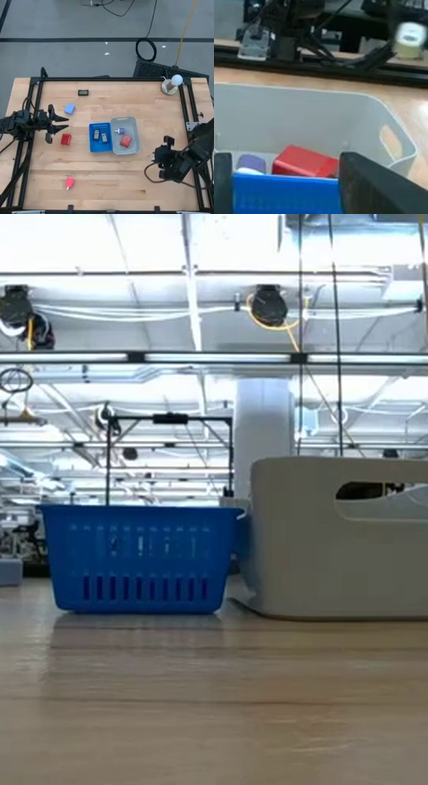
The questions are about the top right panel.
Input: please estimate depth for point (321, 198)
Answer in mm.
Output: 346 mm.
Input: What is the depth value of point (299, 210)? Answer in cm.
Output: 34.6 cm.
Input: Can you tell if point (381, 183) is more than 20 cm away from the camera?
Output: No.
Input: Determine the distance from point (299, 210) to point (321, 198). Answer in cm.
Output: 2.0 cm.
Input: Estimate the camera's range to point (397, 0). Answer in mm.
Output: 507 mm.
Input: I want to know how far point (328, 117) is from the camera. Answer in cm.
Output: 47.7 cm.
